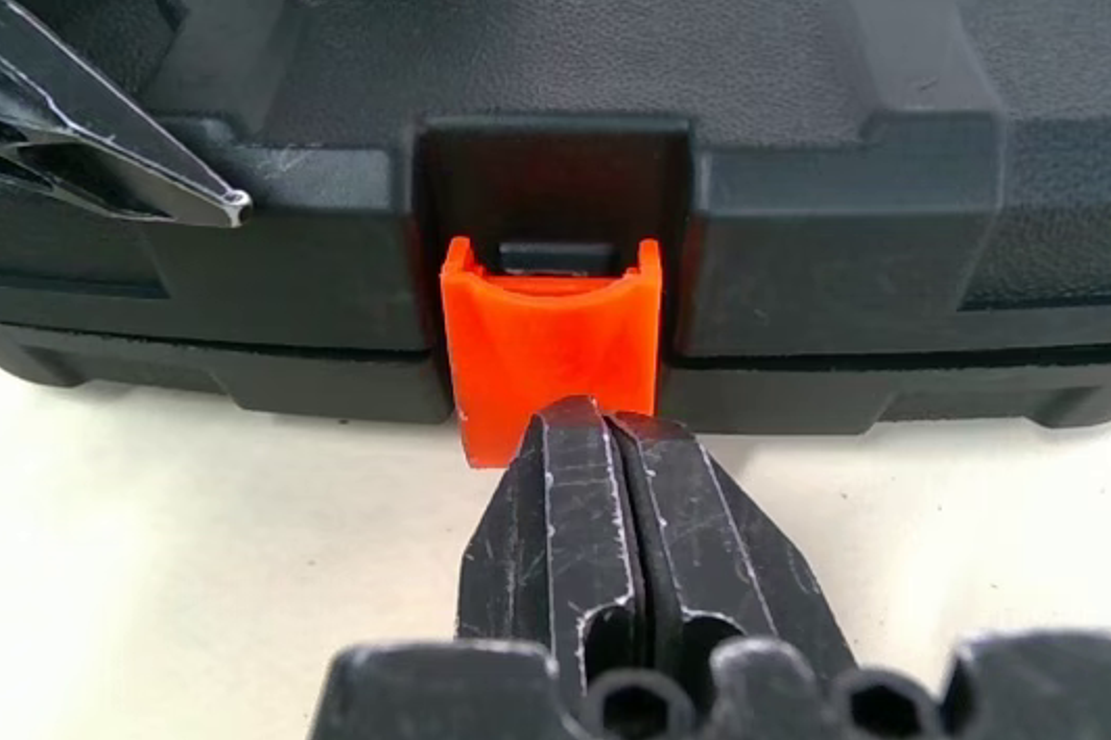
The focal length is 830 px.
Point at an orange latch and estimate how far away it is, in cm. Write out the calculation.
Location: (533, 341)
Edges: (450, 351), (656, 351)
Span in pixels = 656 - 450 = 206 px
Physical span ≈ 2.7 cm
Distance = focal length * physical span / span in pixels = 830 * 2.7 / 206 = 10.9 cm
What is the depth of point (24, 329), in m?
0.13
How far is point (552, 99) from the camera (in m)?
0.10
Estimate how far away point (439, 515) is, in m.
0.14
